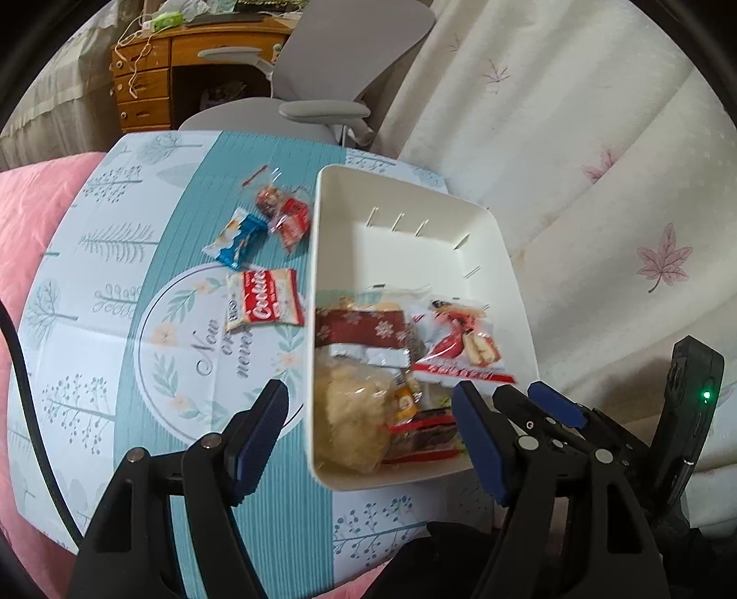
Pixel (x=429, y=457) and pixel (x=523, y=249): which one is nearer to the camera?
Answer:
pixel (x=429, y=457)
What's the distance from my viewpoint to pixel (x=257, y=211) in inches? Digits only.
Answer:
13.1
What distance is pixel (x=604, y=331) from the camera at in inches? Digits only.
Answer:
8.4
Can you measure pixel (x=257, y=211) to pixel (x=523, y=249) in inches? Digits only.
Answer:
13.3
Range to pixel (x=317, y=400) in inches? Digits only.
Answer:
7.8
